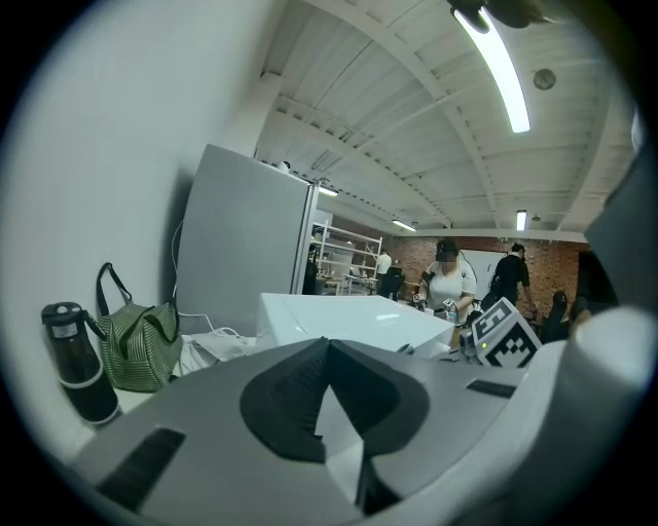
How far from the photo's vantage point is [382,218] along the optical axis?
576.1cm

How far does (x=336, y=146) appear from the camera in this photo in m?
2.534

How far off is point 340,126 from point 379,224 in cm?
424.1

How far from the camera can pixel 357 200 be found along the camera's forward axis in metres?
5.253

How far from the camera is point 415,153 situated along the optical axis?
2.384 meters

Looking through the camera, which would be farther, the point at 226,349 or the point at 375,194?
the point at 375,194

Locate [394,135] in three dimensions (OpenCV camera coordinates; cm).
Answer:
(113.5, -213.8, 209.6)

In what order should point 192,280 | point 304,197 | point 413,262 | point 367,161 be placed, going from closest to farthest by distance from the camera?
point 192,280 < point 304,197 < point 367,161 < point 413,262

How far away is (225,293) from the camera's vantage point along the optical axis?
0.707 meters

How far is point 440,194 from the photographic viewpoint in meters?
3.543

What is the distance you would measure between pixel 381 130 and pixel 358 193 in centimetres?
273.7

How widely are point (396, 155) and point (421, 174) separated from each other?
2.775 ft

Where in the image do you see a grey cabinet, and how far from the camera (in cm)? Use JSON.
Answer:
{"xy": [242, 242], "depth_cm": 73.4}

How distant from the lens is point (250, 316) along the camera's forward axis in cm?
80.3

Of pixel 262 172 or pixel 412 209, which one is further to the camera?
pixel 412 209

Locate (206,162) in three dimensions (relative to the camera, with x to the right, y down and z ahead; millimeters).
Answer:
(-583, -468, 555)

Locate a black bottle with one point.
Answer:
(72, 360)

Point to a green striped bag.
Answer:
(139,344)

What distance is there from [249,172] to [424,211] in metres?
5.821

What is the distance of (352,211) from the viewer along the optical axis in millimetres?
5552
